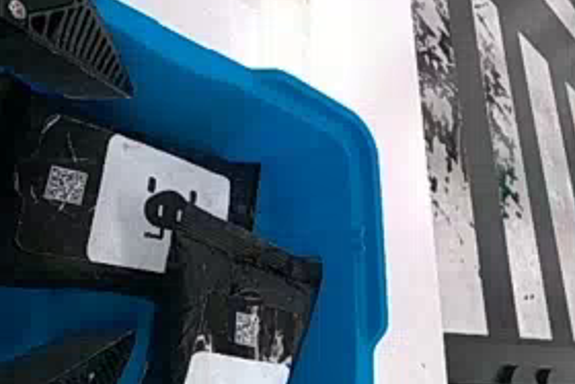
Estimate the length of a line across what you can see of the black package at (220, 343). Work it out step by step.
Physical span ≈ 6.5 cm
Edge pixels: (155, 330), (294, 359)
Span in the image = sqrt((294 - 155)^2 + (359 - 330)^2) = 142 px
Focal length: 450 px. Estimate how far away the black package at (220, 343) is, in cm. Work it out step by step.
Distance = focal length * physical span / span in the image = 450 * 6.5 / 142 = 20.6 cm
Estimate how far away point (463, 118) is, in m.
2.320
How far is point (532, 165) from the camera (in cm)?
285.1
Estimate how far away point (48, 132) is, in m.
0.176
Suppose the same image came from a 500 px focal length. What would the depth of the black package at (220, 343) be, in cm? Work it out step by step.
Distance = focal length * physical span / span in the image = 500 * 6.5 / 142 = 22.9 cm
